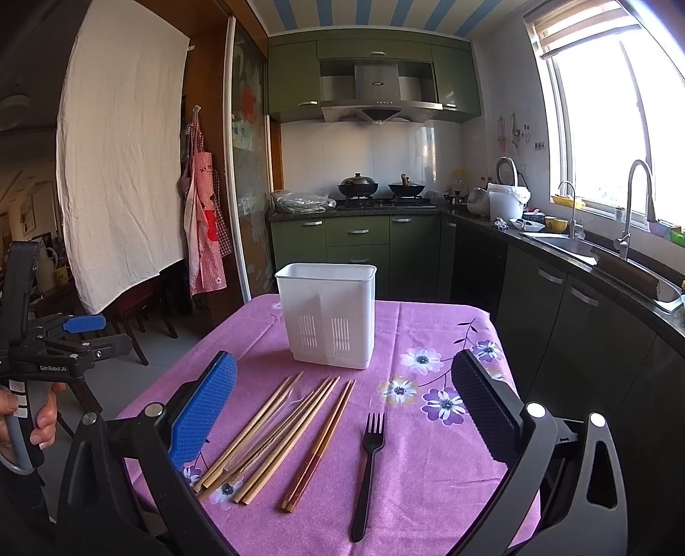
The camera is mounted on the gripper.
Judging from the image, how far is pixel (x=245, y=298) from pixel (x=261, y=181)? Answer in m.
Roughly 0.902 m.
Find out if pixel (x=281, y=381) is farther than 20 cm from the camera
Yes.
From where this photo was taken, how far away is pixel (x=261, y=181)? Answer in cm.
Roughly 178.3 cm.
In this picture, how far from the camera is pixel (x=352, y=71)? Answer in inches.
Roughly 70.2 in.
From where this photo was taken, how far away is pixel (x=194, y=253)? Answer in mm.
Roughly 1246 mm.
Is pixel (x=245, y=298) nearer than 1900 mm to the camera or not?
Yes.
